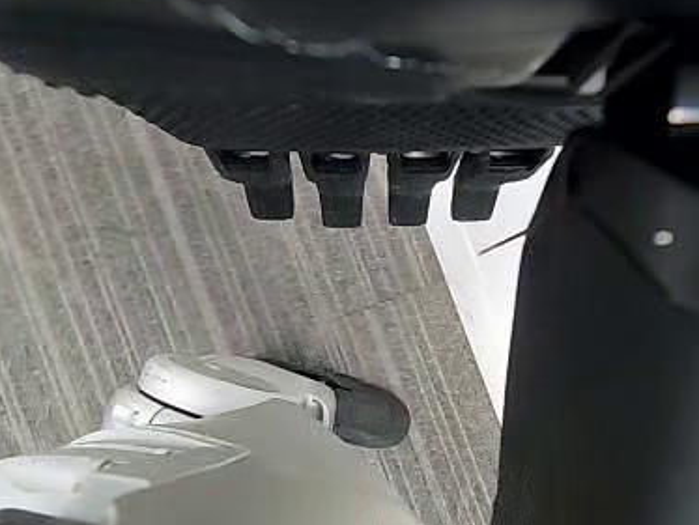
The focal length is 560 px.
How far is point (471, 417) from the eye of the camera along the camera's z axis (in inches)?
25.02

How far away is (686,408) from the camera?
0.046 m

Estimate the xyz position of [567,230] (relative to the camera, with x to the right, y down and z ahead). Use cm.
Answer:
(2.2, -0.3, 5.5)

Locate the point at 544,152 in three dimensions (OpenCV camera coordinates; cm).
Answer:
(3.1, -1.8, 8.9)

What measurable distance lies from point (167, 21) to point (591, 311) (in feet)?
0.156

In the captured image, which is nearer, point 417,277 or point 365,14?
point 365,14

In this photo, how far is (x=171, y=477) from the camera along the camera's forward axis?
13.2 centimetres

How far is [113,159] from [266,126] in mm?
562

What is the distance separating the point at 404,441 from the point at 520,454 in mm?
579

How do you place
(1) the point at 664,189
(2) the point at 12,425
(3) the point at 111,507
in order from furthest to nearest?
(2) the point at 12,425 → (3) the point at 111,507 → (1) the point at 664,189

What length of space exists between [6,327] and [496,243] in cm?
46.9

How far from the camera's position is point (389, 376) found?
61.6 cm

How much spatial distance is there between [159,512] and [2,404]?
1.678 ft

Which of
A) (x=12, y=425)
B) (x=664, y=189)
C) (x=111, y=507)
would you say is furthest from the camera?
(x=12, y=425)

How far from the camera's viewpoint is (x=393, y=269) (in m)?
0.637

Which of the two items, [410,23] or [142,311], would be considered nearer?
[410,23]

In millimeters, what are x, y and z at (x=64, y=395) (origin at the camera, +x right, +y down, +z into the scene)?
(-269, 126, 539)

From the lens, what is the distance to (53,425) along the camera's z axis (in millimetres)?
533

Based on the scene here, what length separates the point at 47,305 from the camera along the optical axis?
54.8cm

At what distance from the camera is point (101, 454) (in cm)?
16.7

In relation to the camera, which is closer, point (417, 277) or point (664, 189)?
point (664, 189)

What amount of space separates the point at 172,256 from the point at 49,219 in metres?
0.118

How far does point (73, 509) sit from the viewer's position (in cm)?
12.0
